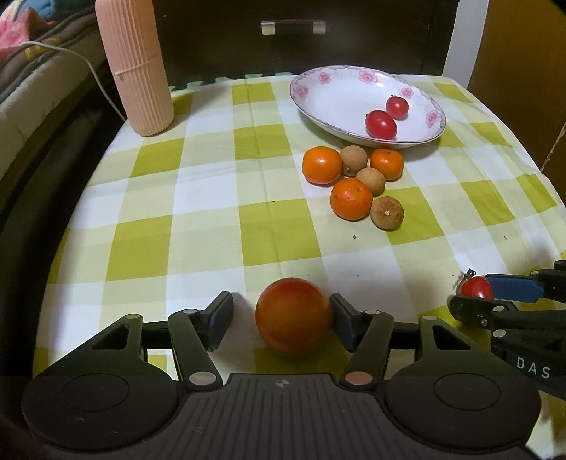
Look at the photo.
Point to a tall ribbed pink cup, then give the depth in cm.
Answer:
[136, 67], 19 centimeters
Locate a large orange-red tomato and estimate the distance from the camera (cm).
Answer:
[293, 320], 12 centimeters
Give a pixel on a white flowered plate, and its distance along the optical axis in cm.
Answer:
[332, 95], 29 centimeters
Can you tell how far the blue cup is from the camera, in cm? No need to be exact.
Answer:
I can't spot any blue cup.
